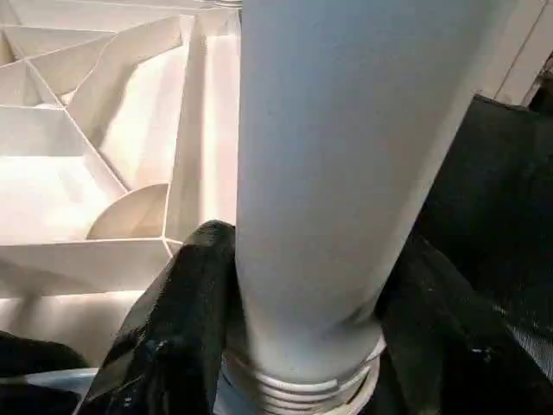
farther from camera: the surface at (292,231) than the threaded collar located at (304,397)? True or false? false
